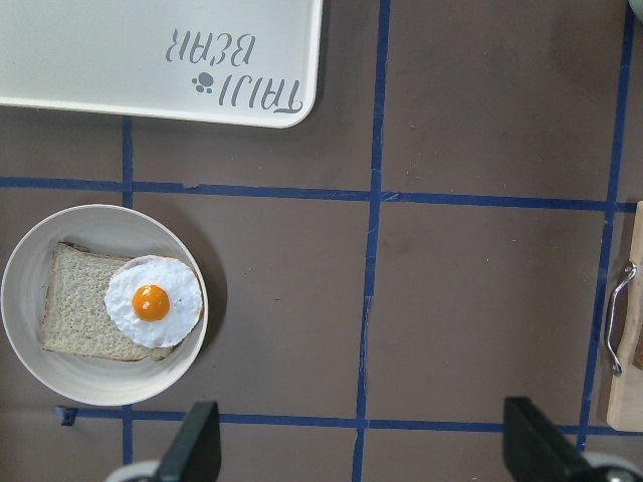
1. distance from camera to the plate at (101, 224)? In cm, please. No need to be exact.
~45 cm.
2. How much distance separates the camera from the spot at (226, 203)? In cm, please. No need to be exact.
~46 cm.
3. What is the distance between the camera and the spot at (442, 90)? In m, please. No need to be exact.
~0.45 m.
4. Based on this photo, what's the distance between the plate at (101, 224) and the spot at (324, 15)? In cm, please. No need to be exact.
~29 cm.
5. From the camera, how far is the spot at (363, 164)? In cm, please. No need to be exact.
~46 cm.
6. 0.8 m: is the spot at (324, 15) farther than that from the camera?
No.
